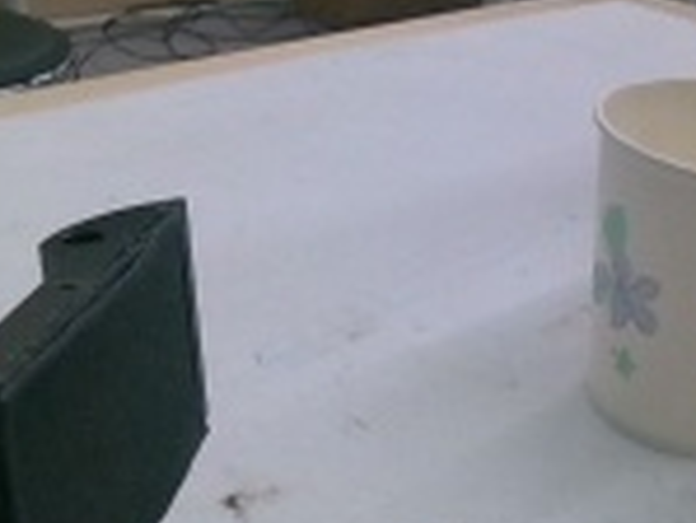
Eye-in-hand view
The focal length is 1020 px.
Could you estimate how far point (291, 170) is from the camera?
about 399 millimetres

Let me know the depth of point (600, 7).
about 651 millimetres

I want to know how far point (254, 184) is from the camera.
about 386 millimetres

Tell which is farther away: point (502, 86) or point (623, 282).
point (502, 86)

How far away from the viewer does point (352, 109) sit?
about 460 millimetres

What's the z-distance of point (646, 165) from the camera?
about 219 millimetres

